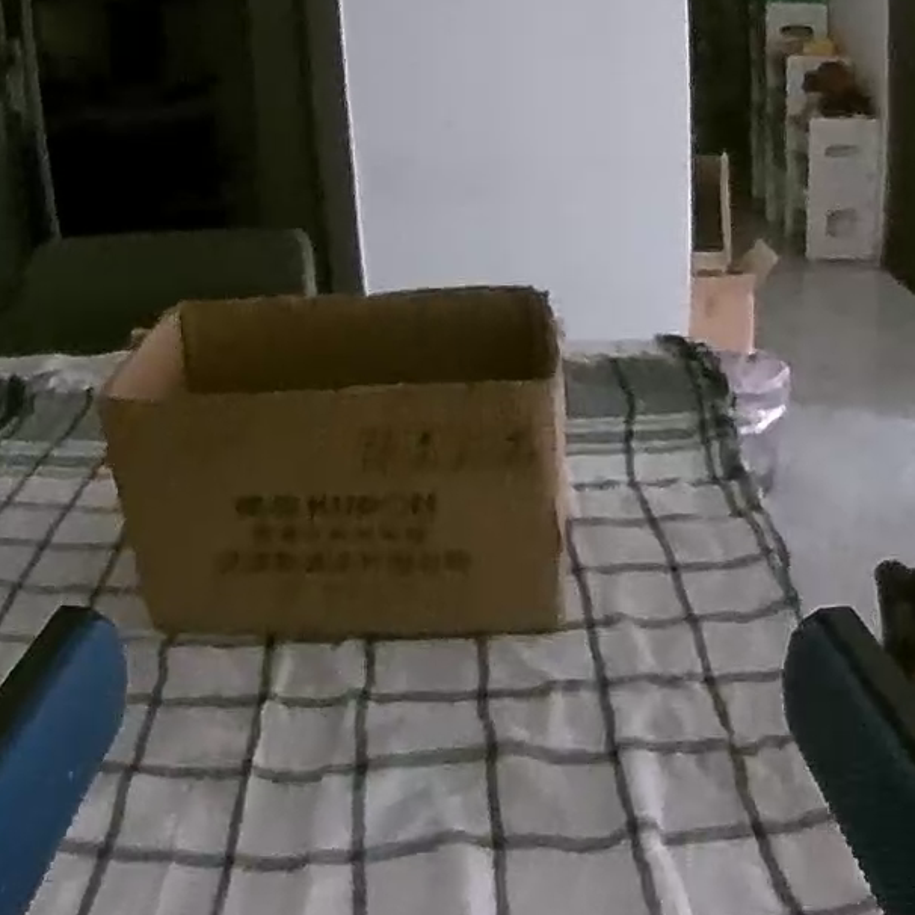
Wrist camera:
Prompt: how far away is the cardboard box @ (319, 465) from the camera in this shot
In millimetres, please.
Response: 440

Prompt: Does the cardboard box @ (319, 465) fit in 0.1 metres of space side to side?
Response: No

